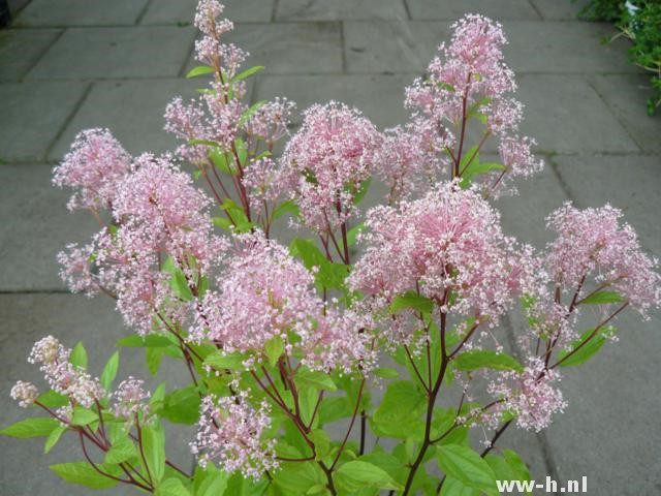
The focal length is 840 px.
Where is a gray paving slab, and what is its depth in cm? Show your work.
Pixel: (117, 53)
Endpoints: (30, 71), (191, 44)
Size in the image = √((191 − 30)² + (71 − 44)²) = 163 px
Physical size ≈ 49.8 cm
Distance = focal length × physical size ÷ size in the image = 840 × 49.8 ÷ 163 = 256.6 cm
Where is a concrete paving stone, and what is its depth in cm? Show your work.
Pixel: (131, 113)
Endpoints: (49, 154), (251, 86)
Size in the image = √((251 − 49)² + (154 − 86)²) = 213 px
Physical size ≈ 57.5 cm
Distance = focal length × physical size ÷ size in the image = 840 × 57.5 ÷ 213 = 226.8 cm
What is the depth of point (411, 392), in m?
1.06
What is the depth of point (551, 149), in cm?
210.3
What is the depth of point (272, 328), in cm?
91.1
